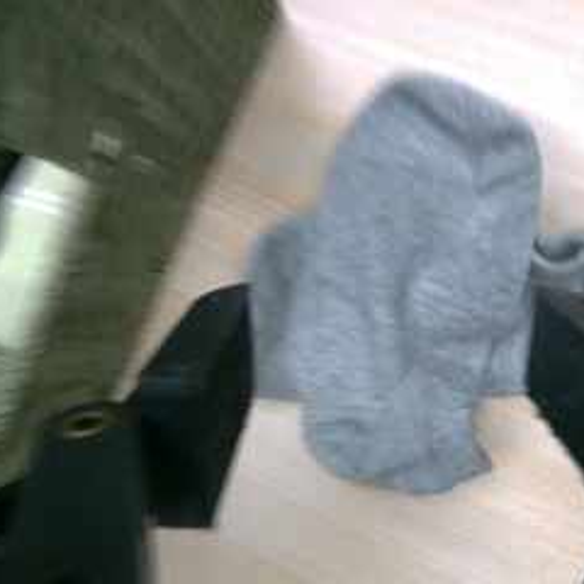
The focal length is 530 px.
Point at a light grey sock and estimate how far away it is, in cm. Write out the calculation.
Pixel: (392, 276)
Edges: (309, 449), (539, 178)
Size in the image = √((539 - 309)² + (449 - 178)²) = 355 px
Actual size ≈ 12.6 cm
Depth = focal length × actual size / size in the image = 530 × 12.6 / 355 = 18.8 cm
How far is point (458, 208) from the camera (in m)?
0.18
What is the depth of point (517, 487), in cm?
19.4
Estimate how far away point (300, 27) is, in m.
0.20
